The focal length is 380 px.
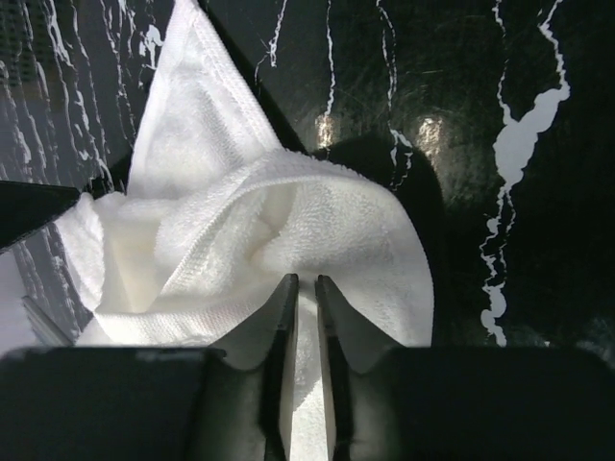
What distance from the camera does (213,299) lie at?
5.90 inches

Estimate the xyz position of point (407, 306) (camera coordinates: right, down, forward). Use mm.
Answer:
(34, 25, 132)

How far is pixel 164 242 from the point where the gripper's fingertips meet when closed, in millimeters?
66

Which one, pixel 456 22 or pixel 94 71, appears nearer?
pixel 456 22

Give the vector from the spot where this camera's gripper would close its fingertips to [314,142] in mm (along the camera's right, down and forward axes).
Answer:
(3, -57, 5)

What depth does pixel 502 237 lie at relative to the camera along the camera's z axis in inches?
4.65

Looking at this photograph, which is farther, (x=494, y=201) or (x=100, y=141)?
(x=100, y=141)

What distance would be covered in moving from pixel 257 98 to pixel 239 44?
0.024 metres

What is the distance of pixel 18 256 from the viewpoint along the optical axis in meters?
0.607

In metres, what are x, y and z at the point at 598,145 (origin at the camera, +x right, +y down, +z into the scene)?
(0.074, -0.023, 0.096)

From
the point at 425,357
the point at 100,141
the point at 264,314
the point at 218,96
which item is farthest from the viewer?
the point at 100,141

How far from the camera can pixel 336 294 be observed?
119mm

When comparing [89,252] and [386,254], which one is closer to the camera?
[386,254]

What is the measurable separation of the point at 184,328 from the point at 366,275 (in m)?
0.075

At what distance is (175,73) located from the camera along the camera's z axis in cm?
18.4

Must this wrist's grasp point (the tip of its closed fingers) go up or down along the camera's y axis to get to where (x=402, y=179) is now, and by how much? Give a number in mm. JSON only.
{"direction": "up", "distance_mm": 39}

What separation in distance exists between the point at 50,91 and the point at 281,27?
0.881 ft

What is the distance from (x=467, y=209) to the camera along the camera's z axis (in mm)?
122

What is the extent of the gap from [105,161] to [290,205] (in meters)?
0.210

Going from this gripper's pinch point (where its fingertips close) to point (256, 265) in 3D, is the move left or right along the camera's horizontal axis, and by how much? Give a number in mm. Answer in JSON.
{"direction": "left", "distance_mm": 21}

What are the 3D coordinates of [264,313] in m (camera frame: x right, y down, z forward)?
(-0.013, 0.021, 0.102)

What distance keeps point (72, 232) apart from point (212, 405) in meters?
0.249

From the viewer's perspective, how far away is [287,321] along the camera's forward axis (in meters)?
0.101

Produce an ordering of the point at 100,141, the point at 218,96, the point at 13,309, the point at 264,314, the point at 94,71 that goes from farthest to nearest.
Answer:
1. the point at 13,309
2. the point at 100,141
3. the point at 94,71
4. the point at 218,96
5. the point at 264,314

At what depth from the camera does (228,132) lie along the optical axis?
6.68 inches

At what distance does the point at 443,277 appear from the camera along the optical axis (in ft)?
0.444

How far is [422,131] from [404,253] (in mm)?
41
